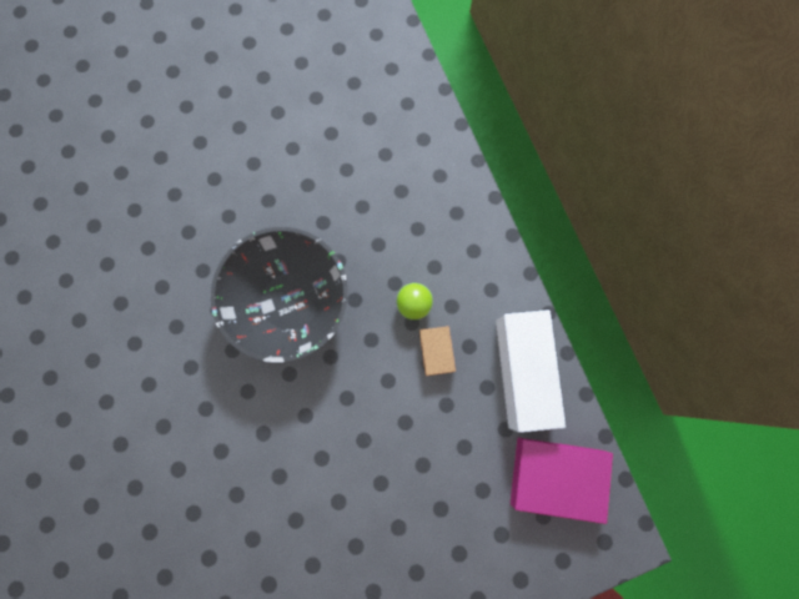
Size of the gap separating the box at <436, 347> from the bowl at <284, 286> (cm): 9
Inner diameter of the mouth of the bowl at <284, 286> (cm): 14
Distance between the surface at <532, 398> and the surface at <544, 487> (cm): 10
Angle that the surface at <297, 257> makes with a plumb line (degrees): 38
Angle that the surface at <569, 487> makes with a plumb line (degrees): 90
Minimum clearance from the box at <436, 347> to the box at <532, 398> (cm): 6
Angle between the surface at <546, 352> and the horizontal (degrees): 0
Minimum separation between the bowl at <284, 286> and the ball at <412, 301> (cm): 6
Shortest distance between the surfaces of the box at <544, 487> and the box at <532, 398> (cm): 1
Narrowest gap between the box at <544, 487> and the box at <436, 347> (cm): 11
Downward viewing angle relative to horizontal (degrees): 81
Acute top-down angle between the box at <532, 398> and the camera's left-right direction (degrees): 85
